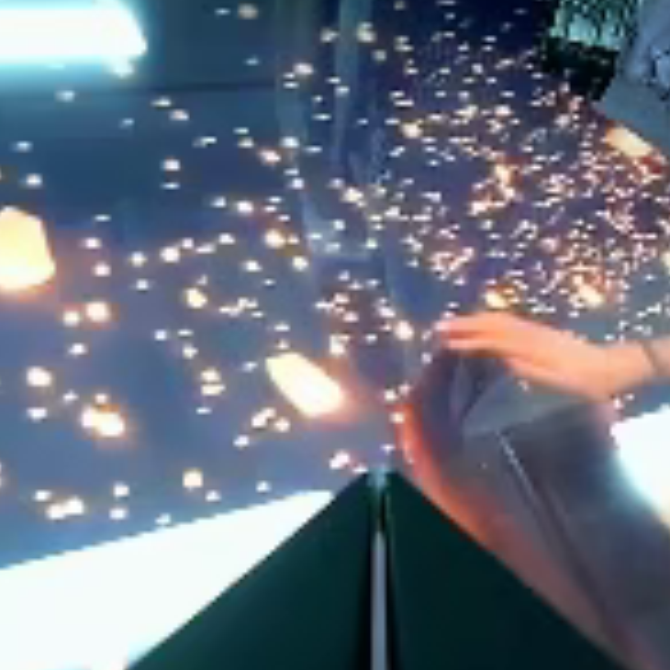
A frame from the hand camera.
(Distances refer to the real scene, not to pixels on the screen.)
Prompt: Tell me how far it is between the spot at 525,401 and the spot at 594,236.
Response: 18.4 cm

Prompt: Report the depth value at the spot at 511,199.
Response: 83.0 cm

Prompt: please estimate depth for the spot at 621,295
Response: 80.5 cm

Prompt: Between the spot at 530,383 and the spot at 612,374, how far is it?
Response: 6.8 cm

